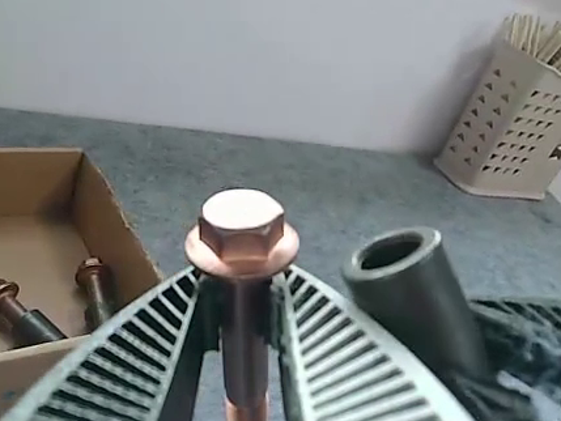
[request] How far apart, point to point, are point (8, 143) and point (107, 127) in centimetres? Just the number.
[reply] 9.0
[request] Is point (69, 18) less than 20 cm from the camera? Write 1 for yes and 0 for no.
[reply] 0
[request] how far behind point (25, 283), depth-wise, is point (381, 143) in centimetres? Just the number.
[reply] 33.0
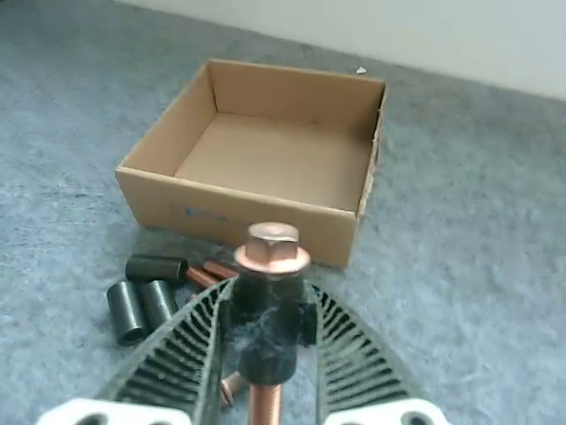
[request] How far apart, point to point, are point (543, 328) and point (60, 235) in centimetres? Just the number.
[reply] 31.8
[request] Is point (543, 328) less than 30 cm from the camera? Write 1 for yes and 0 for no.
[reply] 1
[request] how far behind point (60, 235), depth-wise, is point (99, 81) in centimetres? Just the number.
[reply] 14.0
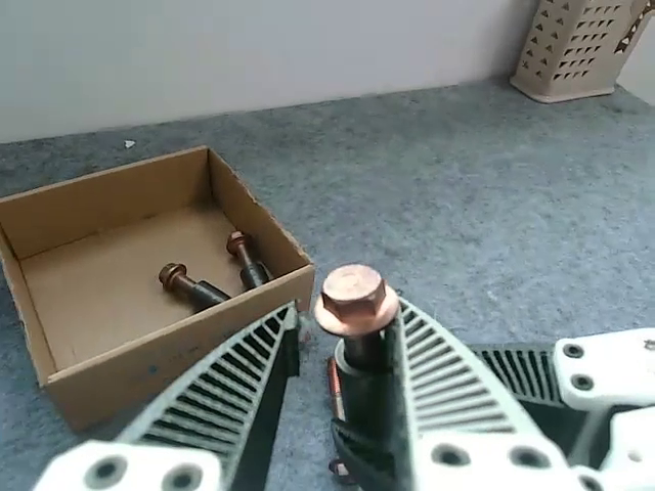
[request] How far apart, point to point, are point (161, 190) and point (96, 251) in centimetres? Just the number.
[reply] 6.3
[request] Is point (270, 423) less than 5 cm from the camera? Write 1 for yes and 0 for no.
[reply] 0
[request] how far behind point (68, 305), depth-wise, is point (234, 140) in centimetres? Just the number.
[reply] 14.6
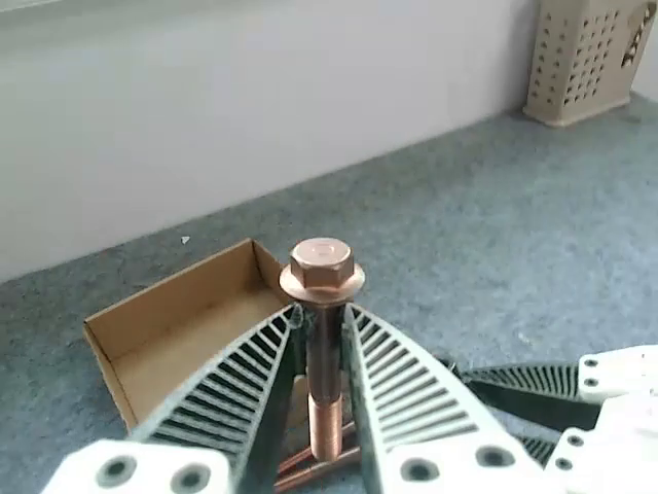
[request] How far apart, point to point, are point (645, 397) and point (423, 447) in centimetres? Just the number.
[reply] 12.7
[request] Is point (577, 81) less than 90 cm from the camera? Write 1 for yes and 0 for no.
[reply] 1
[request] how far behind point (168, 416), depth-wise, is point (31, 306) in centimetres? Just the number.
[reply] 35.5
